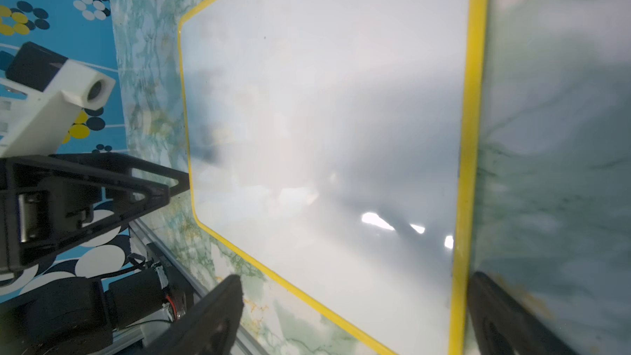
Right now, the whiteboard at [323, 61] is 10.9 cm from the gripper tips.
